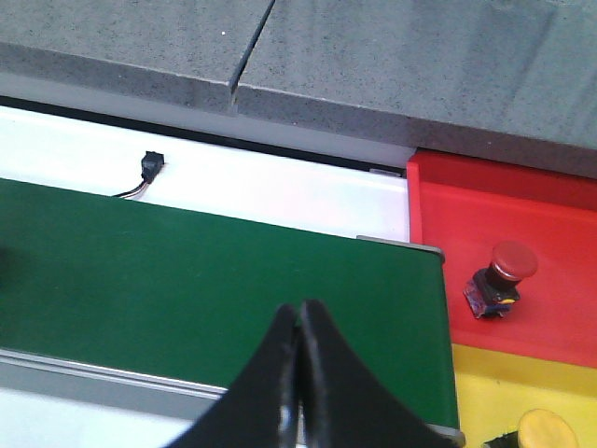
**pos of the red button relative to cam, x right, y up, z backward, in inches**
(7.4, -1.6, -15.6)

